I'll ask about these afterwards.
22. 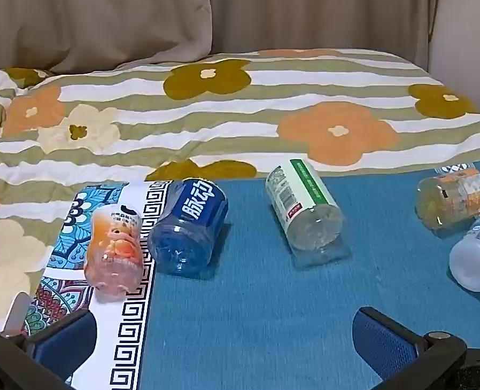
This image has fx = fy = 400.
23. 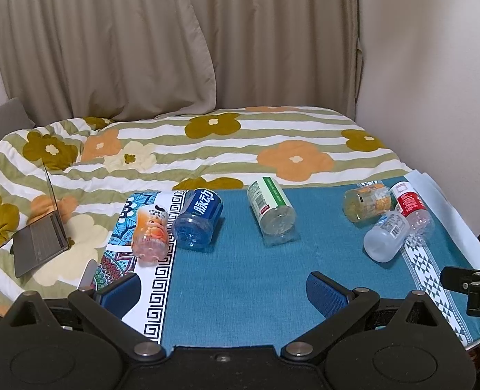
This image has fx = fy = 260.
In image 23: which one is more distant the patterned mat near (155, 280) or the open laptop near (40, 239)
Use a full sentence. Of the patterned mat near (155, 280) and the open laptop near (40, 239), the more remote from the camera is the open laptop.
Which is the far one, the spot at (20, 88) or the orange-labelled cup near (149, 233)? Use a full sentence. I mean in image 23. Ranking the spot at (20, 88) and the orange-labelled cup near (149, 233) by depth, the farther comes out as the spot at (20, 88).
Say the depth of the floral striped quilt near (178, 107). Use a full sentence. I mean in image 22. The floral striped quilt near (178, 107) has a depth from the camera of 42.0 inches.
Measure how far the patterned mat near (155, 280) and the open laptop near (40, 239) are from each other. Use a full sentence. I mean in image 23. The direct distance between the patterned mat near (155, 280) and the open laptop near (40, 239) works out to 23.5 inches.
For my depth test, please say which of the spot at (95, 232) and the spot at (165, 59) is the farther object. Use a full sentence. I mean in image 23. Given the spot at (95, 232) and the spot at (165, 59), the farther one from the lens is the spot at (165, 59).
